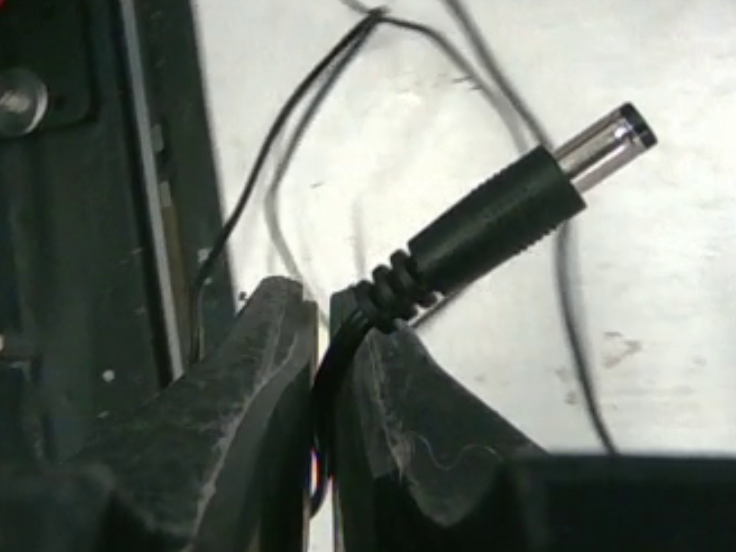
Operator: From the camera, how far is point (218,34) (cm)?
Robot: approx. 40.2 centimetres
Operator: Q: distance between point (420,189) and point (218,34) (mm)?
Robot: approx. 110 millimetres
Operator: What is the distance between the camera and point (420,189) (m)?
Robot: approx. 0.379 metres
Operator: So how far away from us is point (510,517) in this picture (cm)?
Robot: approx. 4.0 centimetres
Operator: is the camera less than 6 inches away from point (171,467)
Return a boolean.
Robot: true
